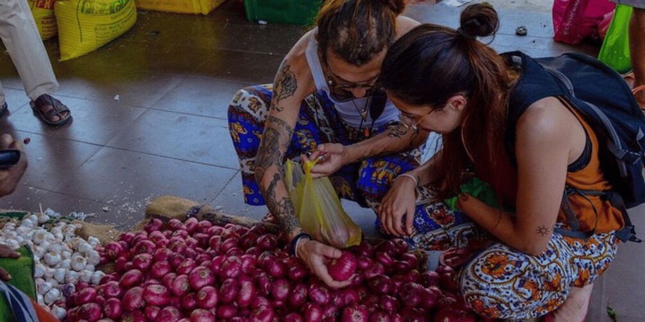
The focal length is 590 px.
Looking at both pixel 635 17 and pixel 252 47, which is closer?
pixel 635 17

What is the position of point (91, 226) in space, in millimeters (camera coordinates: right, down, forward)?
(-955, 272, 2420)

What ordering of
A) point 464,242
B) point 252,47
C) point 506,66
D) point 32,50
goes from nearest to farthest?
point 506,66 → point 464,242 → point 32,50 → point 252,47

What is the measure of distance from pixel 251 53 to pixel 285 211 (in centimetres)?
231

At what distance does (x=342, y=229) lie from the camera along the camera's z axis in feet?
6.43

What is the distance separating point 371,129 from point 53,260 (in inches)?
49.0

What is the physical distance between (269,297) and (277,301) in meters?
0.04

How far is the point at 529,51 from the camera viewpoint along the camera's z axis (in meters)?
3.67

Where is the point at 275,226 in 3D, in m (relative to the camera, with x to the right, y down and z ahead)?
(-0.18, 0.25, 2.24)

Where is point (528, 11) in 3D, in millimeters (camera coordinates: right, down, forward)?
(1493, -1086, 4242)

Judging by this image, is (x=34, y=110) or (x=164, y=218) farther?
(x=34, y=110)

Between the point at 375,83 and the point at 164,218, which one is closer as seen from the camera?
the point at 375,83

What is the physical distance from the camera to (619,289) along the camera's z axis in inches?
79.7

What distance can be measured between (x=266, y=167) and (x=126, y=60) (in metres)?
2.50

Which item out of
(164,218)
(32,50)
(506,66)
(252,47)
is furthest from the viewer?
(252,47)

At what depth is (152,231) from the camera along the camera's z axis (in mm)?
2311

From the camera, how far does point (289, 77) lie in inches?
77.9

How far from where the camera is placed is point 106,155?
120 inches

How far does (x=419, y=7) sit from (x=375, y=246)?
2764mm

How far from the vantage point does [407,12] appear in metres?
4.25

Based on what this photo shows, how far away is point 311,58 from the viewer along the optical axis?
6.27 ft

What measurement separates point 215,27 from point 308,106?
254 cm

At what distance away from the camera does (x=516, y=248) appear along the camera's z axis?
64.6 inches
